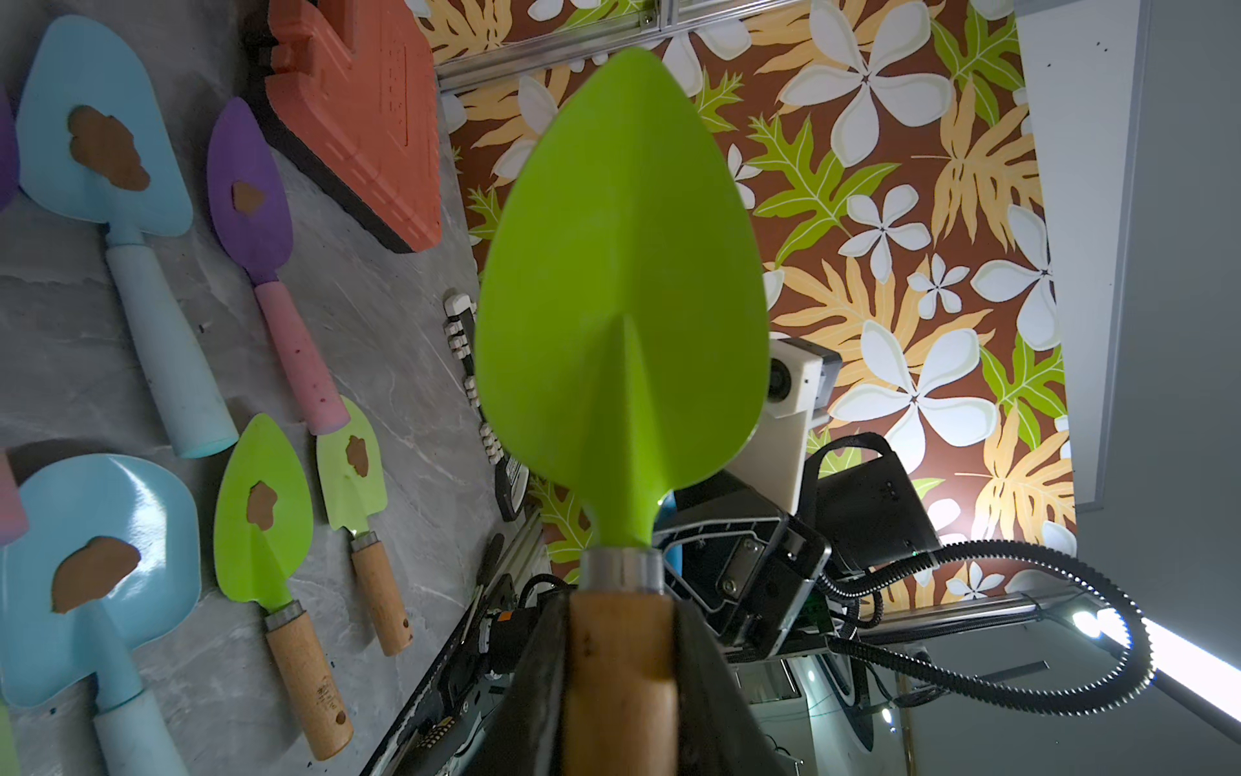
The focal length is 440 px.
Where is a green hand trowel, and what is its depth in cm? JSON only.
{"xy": [622, 319], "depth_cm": 10.2}
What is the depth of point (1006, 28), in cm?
70.5
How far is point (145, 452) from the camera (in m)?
0.218
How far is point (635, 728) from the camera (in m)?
0.074
